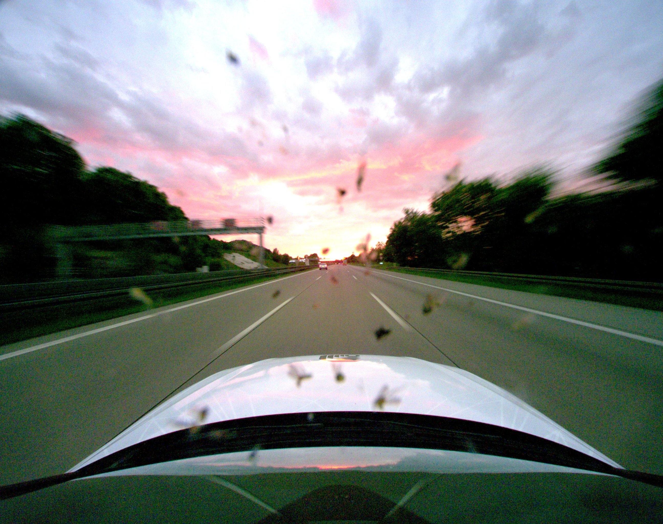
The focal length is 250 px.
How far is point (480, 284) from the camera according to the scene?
15367 mm

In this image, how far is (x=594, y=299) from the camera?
860 cm

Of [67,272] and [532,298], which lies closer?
[532,298]

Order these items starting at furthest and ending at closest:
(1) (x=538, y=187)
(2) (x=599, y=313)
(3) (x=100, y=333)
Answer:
(1) (x=538, y=187), (2) (x=599, y=313), (3) (x=100, y=333)

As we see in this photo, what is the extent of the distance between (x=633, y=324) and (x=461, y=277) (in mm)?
13742

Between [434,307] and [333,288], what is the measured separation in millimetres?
7598

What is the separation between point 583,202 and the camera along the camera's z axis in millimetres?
15516

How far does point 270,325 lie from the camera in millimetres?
6234

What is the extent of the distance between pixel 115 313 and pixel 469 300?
12088 mm

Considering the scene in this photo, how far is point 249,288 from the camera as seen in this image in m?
16.4

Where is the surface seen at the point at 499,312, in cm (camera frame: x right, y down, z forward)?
(476, 149, 721)

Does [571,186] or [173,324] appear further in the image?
[571,186]

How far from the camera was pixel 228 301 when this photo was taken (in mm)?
10600

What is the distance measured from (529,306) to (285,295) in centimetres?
952

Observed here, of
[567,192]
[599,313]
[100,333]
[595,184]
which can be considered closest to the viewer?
[100,333]

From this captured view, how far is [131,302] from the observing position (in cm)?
949

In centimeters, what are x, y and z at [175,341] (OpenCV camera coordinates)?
(-328, 162, 506)

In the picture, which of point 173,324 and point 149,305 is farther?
point 149,305

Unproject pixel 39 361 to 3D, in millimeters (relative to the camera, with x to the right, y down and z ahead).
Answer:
(-4858, 1628, 4059)

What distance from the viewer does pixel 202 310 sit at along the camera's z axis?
8633mm

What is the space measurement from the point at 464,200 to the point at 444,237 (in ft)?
32.3

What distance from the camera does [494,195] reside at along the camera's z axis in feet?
73.8

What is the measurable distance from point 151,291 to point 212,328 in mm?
5539
